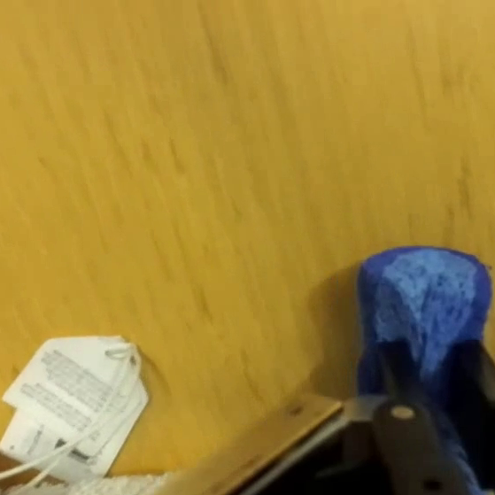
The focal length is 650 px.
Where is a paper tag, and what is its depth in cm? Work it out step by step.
Position in the image: (73, 390)
Opposite edges: (37, 350), (133, 422)
Size in pixels = √((133 − 37)² + (422 − 350)²) = 120 px
Actual size ≈ 3.5 cm
Distance = focal length × actual size / size in pixels = 650 × 3.5 / 120 = 19.0 cm
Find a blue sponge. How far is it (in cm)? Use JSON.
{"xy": [424, 289], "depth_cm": 16.1}
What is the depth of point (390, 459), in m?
0.109
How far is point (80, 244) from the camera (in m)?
0.180
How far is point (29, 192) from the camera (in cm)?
17.5
